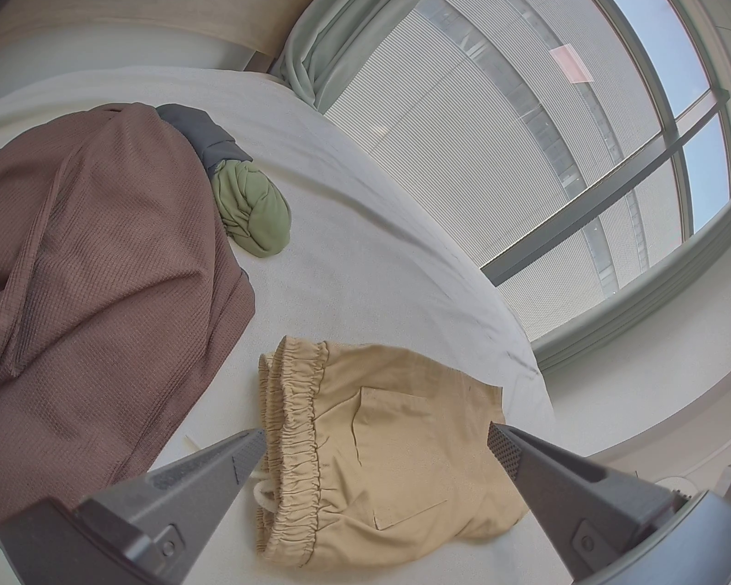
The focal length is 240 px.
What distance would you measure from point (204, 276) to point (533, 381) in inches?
44.84

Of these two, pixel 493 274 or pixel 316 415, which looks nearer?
pixel 316 415

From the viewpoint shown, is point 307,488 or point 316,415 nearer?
point 307,488

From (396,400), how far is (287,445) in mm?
135

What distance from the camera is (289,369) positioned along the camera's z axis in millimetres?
146

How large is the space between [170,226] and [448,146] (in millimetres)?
1237

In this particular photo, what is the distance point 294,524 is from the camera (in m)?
0.096

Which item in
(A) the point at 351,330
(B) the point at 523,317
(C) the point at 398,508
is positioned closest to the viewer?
(C) the point at 398,508

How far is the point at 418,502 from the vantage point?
165mm

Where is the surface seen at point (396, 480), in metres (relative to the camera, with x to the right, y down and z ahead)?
(0.027, 0.167, 0.174)

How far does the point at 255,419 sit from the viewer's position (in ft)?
0.522

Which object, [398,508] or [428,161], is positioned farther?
[428,161]

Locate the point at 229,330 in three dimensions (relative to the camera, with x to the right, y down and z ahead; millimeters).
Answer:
(-113, 30, 180)

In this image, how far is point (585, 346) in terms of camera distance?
1384 millimetres

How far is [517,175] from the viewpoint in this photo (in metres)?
1.066

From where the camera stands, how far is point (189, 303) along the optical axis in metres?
0.149

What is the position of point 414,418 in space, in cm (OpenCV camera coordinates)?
(5.6, 14.4, 24.6)

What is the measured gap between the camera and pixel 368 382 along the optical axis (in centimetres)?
20.4

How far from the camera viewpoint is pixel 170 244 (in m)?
0.150

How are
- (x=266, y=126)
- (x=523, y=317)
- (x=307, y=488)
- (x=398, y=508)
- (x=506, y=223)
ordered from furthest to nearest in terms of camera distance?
(x=523, y=317), (x=506, y=223), (x=266, y=126), (x=398, y=508), (x=307, y=488)

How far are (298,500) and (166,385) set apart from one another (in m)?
0.112

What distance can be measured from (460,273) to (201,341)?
0.852m

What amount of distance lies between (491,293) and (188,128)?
1241mm
